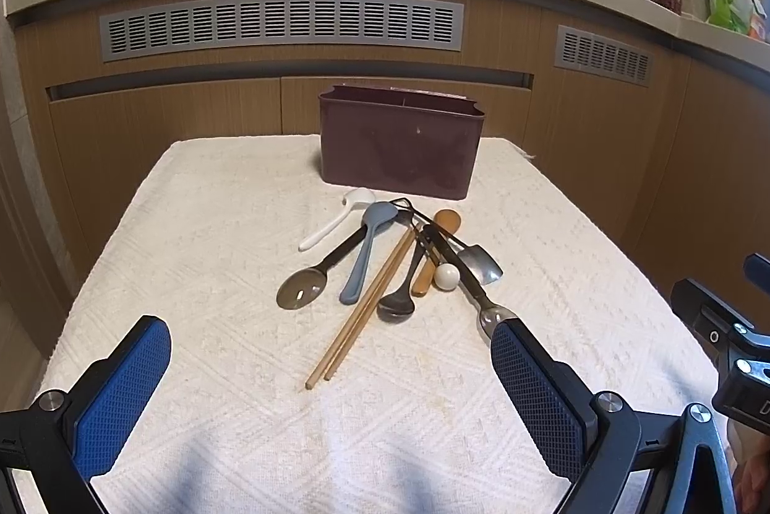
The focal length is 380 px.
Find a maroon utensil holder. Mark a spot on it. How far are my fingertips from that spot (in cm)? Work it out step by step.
Where the fingertips would meet: pixel (328, 305), depth: about 13.1 cm
Maroon utensil holder: pixel (397, 140), depth: about 41.0 cm
Forward = object depth - fingertip depth = 41.0 - 13.1 = 27.9 cm
Right of the fingertips: about 7.5 cm
Down from the fingertips: about -10.6 cm
Straight-line distance = sqrt(forward^2 + right^2 + down^2) = sqrt(27.9^2 + 7.5^2 + (-10.6)^2) = 30.8 cm
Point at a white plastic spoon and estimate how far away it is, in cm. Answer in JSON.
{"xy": [357, 199], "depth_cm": 41.3}
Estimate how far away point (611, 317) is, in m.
0.254
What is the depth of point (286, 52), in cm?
54.6
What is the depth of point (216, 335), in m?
0.253
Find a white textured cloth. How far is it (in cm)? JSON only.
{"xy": [405, 473], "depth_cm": 16.7}
